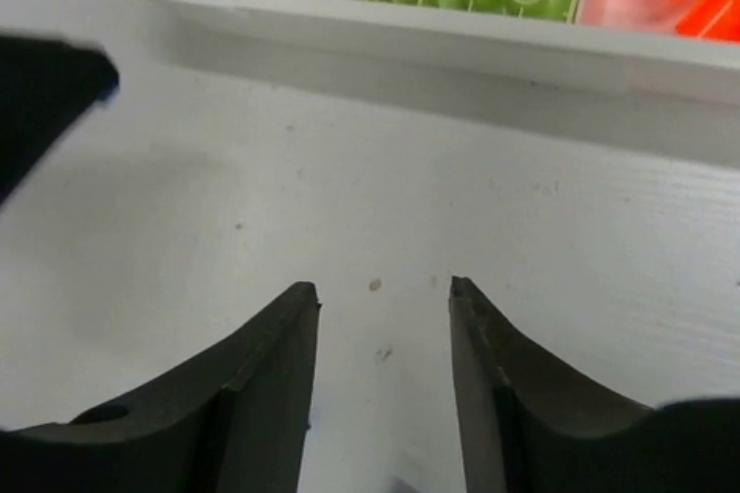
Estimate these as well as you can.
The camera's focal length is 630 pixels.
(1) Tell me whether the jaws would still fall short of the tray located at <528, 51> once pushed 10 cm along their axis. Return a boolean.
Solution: False
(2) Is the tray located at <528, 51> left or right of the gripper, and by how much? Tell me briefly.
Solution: Roughly 4.1 cm right for the tray located at <528, 51>.
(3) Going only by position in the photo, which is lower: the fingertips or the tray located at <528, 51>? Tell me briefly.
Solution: The fingertips are lower in the photo.
